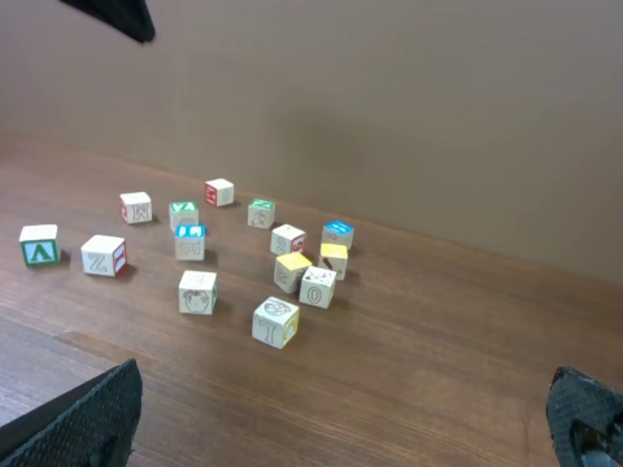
(1) Does the hand show up to the left of the cream oval-marked cube at pixel (275,323) in the frame? (yes/no)
Solution: No
(2) For the cream oval-marked cube at pixel (275,323), the stationary target, which direction must the small wooden cube at pixel (39,235) be moved horizontally in the image?
Solution: Right
(3) Relative to the cream oval-marked cube at pixel (275,323), is the small wooden cube at pixel (39,235) up or down in the image?
Solution: Up
(4) Would going 70 centimeters forward take the gripper's fingertips beyond the small wooden cube at pixel (39,235)? (yes/no)
Solution: Yes
